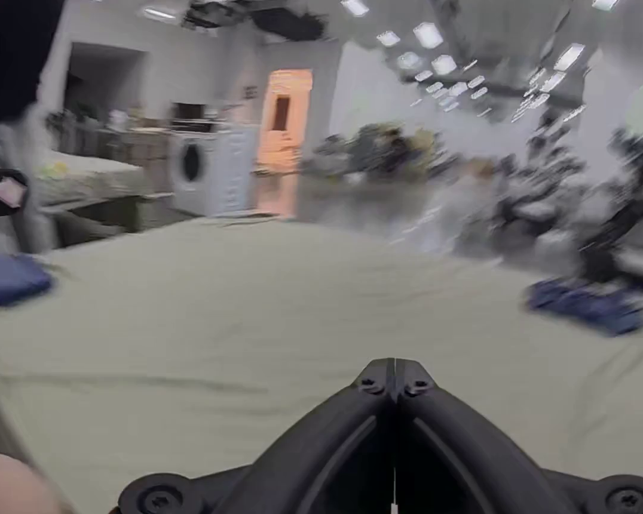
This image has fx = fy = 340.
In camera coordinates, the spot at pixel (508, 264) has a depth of 269.6 centimetres.
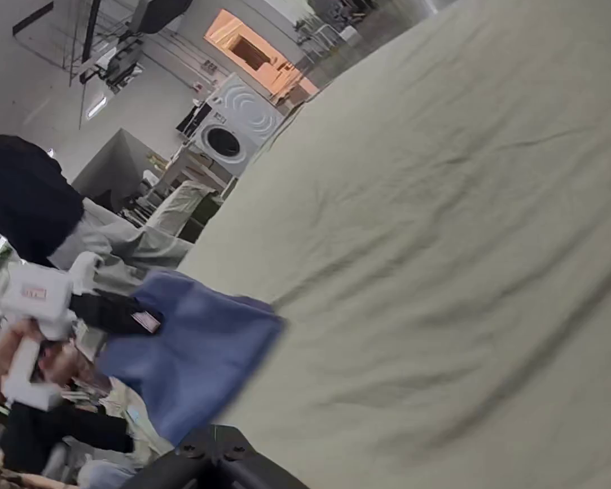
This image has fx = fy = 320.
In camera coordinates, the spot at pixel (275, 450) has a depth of 22.4 centimetres.
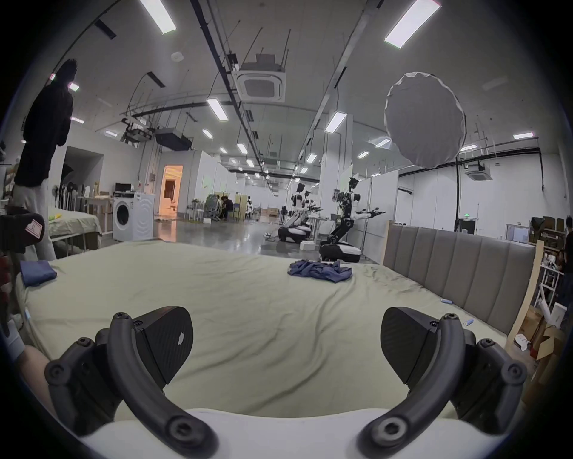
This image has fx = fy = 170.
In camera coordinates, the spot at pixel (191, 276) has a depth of 64.1 centimetres.
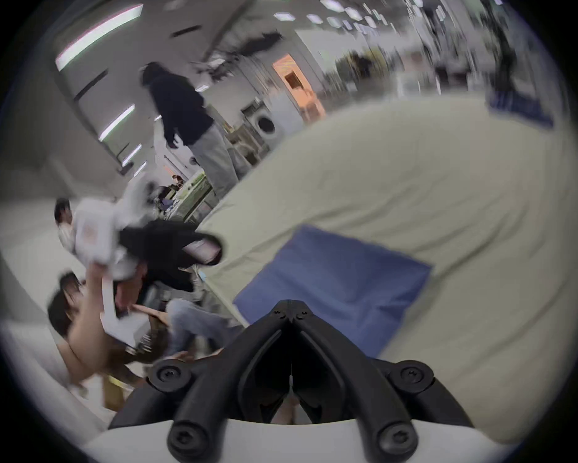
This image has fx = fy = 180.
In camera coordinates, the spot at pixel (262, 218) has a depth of 49.5 centimetres.
